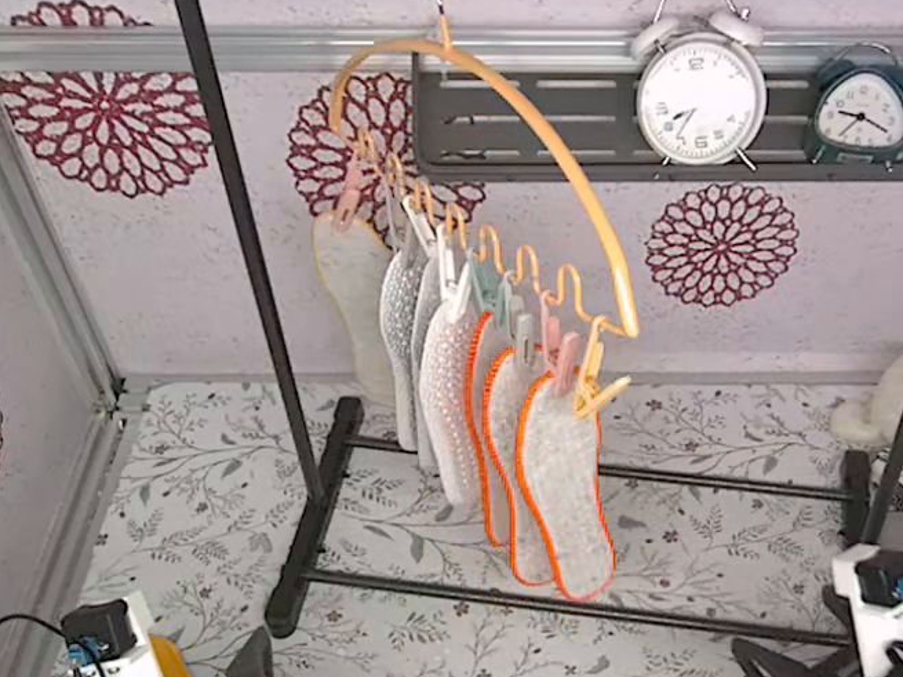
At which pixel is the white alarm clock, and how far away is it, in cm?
(698, 99), 88.7 cm
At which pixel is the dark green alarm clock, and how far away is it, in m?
(862, 110), 0.917 m
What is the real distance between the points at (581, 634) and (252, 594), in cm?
33.8
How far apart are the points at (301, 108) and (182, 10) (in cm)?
32.1
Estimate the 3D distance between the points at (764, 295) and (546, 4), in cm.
43.0
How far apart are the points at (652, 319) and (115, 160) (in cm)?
61.1
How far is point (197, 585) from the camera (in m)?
1.053
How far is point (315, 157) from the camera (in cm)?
105.0
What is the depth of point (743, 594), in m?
1.060
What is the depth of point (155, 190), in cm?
107.6
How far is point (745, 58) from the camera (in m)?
0.891
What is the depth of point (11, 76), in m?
0.982
